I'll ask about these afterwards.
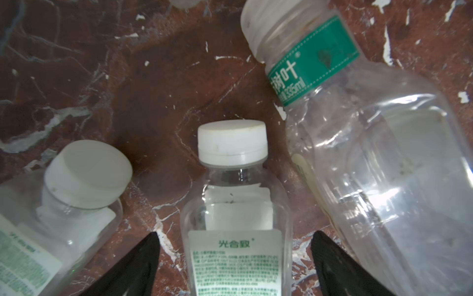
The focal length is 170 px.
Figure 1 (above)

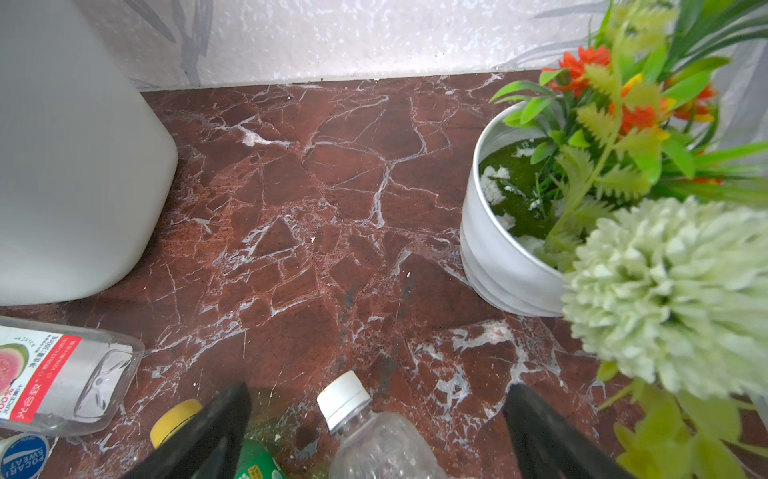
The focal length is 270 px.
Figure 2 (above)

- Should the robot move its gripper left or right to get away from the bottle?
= right
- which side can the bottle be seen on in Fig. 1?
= left
